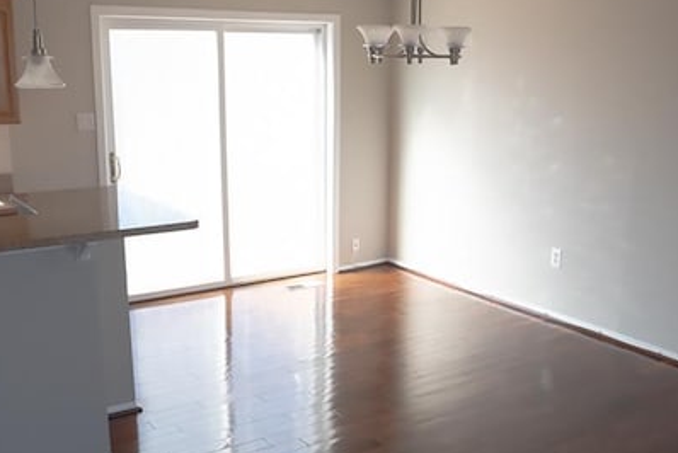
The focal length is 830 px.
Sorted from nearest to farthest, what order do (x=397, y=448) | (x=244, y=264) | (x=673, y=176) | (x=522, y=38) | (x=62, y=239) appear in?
(x=62, y=239), (x=397, y=448), (x=673, y=176), (x=522, y=38), (x=244, y=264)

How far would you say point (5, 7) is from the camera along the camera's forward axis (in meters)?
4.67

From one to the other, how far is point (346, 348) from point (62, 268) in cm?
205

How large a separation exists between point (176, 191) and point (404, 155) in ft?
5.88

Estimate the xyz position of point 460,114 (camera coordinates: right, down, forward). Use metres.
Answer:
(0.86, -0.79, 5.90)

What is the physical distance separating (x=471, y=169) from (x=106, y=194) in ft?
9.17

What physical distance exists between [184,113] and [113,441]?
8.91 feet

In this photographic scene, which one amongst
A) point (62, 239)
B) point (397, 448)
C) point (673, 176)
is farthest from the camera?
point (673, 176)

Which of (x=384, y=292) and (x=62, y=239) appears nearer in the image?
(x=62, y=239)

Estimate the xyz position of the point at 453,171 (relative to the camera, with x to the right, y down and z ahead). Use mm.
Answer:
(832, -398, 6028)

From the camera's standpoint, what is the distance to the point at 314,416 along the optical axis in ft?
12.9

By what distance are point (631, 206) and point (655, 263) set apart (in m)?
0.35

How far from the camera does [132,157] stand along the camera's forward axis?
5.62 metres

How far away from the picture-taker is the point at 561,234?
17.1 feet

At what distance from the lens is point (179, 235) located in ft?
19.4

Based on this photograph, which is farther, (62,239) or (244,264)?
(244,264)

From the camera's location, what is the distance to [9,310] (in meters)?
3.11

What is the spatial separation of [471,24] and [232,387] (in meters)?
2.98

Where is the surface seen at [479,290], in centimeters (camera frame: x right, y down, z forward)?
(101, 46, 593)

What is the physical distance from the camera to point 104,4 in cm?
526

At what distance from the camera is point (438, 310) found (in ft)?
18.3

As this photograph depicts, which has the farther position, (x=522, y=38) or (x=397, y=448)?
(x=522, y=38)

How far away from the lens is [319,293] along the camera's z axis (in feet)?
19.6
